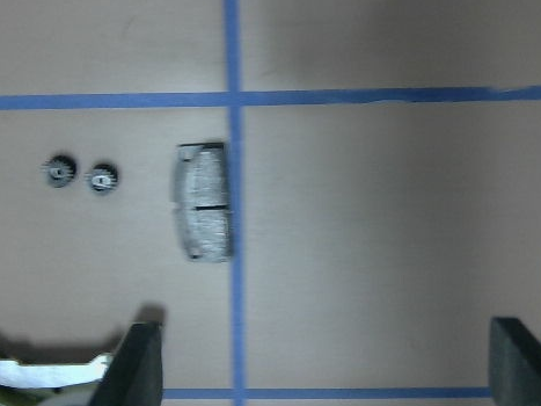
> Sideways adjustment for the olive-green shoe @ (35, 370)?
20.3 cm left.
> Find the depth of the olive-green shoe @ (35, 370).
Approximately 41.5 cm.
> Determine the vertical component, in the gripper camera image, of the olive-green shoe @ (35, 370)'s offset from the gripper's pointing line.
Target offset 15.0 cm down.
